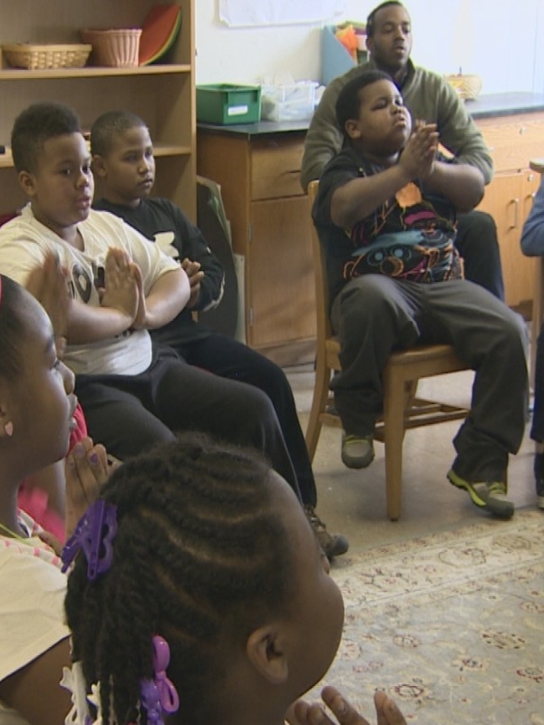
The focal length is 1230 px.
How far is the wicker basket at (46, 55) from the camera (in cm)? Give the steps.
Edges: (2, 57), (89, 57)
Physical span ≈ 29.4 cm
Span in the image = 89 - 2 = 87 px
Depth = focal length · physical span / span in the image = 1230 · 29.4 / 87 = 415.7 cm
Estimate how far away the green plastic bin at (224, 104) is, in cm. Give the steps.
Edges: (196, 104), (261, 104)
Physical span ≈ 23.6 cm
Span in the image = 261 - 196 = 65 px
Depth = focal length · physical span / span in the image = 1230 · 23.6 / 65 = 446.6 cm
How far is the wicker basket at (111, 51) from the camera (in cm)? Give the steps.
Edges: (80, 37), (141, 36)
Physical span ≈ 21.2 cm
Span in the image = √((141 - 80)² + (37 - 36)²) = 61 px
Depth = focal length · physical span / span in the image = 1230 · 21.2 / 61 = 427.5 cm
